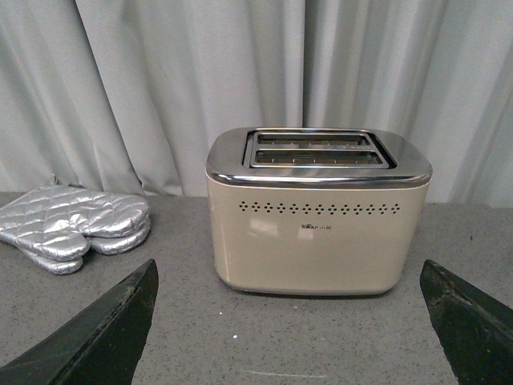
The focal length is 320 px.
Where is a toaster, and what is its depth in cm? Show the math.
Location: (316, 208)
Edge pixels: (210, 209), (419, 213)
Size in pixels = √((419 − 210)² + (213 − 209)²) = 209 px
Real size ≈ 23.1 cm
Distance from the camera = focal length × real size / size in pixels = 320 × 23.1 / 209 = 35.4 cm
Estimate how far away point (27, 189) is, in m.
0.655
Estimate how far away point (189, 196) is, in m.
0.652
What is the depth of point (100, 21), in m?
0.454
